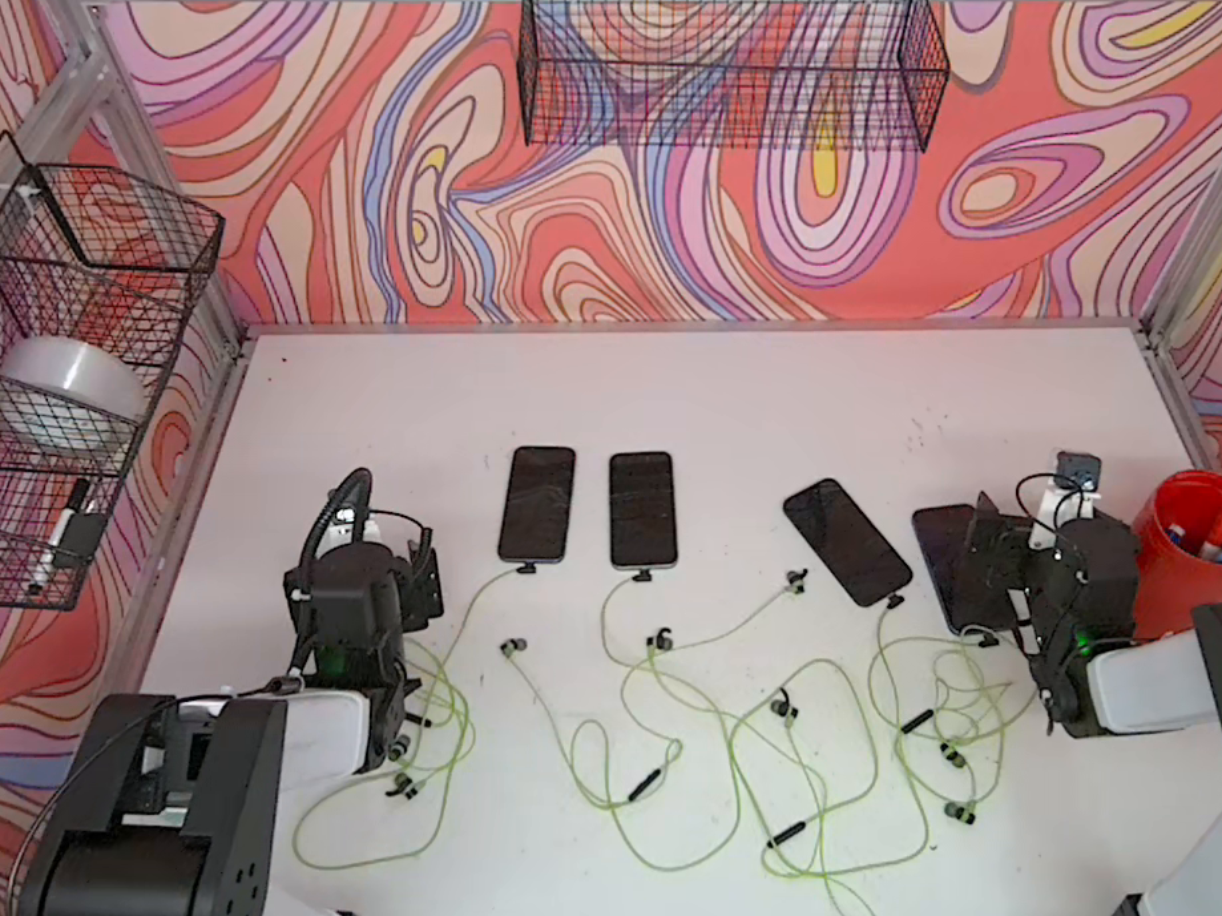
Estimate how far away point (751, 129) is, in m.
1.068
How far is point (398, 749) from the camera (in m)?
0.883
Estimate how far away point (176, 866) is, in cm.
44.9
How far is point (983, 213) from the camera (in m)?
1.143
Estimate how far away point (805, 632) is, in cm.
96.9
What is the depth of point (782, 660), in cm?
94.8
